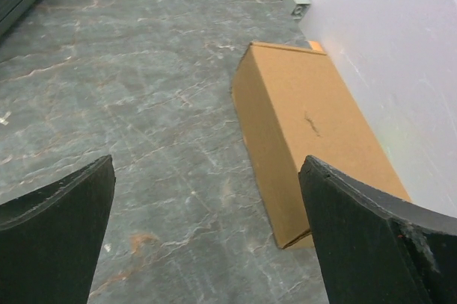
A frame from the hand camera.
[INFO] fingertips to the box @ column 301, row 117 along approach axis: 89 millimeters
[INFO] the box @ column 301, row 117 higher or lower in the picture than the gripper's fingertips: higher
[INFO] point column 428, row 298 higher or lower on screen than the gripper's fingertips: lower
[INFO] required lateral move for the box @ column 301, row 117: right
